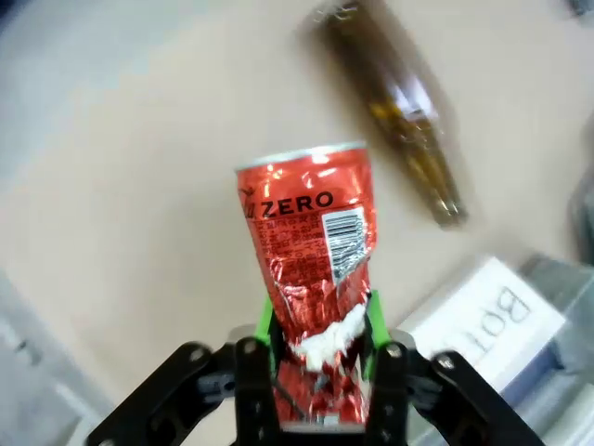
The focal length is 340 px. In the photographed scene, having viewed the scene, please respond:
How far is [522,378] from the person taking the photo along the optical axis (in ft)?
1.084

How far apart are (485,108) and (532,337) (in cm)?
20.6

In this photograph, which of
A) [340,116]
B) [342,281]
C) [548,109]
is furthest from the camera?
[548,109]

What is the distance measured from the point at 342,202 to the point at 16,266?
0.292m

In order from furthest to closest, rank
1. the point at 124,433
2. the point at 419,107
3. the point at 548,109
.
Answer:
the point at 548,109, the point at 419,107, the point at 124,433

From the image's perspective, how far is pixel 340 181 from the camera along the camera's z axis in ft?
0.369

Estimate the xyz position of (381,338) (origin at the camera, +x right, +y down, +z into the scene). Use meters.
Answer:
(0.031, 0.040, 0.114)

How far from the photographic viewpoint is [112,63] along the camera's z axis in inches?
8.43

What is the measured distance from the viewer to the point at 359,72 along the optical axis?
21.0 cm

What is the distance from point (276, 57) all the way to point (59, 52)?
18.6cm

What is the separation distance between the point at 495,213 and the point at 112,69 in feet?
1.179

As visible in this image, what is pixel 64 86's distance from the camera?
210 millimetres

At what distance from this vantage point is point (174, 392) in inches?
3.41

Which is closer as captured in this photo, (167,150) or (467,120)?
(167,150)

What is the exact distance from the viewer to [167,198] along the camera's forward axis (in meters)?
0.239

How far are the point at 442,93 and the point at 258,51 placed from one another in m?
0.158

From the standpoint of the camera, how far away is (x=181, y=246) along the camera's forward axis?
0.247m

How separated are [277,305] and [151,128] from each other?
0.178m

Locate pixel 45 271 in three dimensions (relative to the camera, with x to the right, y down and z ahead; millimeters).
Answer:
(-216, 38, 231)

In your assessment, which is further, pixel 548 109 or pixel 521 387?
pixel 521 387

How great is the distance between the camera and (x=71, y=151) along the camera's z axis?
0.220m

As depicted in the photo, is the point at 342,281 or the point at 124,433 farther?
the point at 342,281

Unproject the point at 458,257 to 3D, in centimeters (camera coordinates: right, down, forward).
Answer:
(15.0, 2.8, 28.7)
